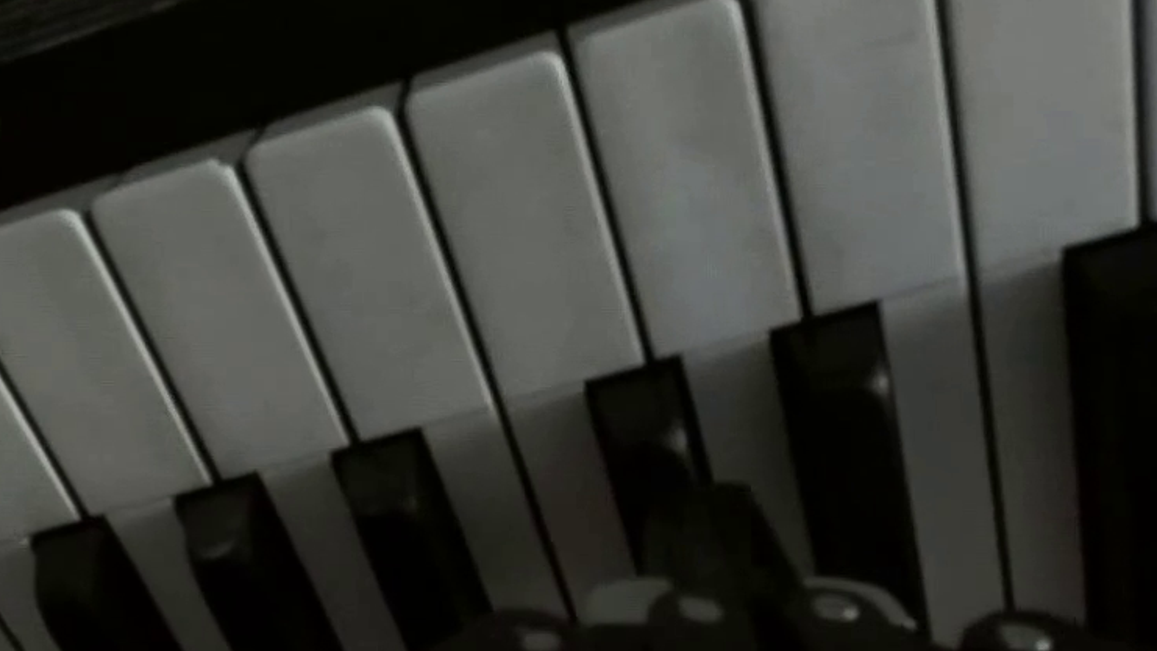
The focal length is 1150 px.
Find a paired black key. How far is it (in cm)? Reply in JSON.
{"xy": [636, 437], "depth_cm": 16.9}
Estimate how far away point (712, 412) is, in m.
0.173
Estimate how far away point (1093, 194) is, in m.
0.157
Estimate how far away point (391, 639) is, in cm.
19.4
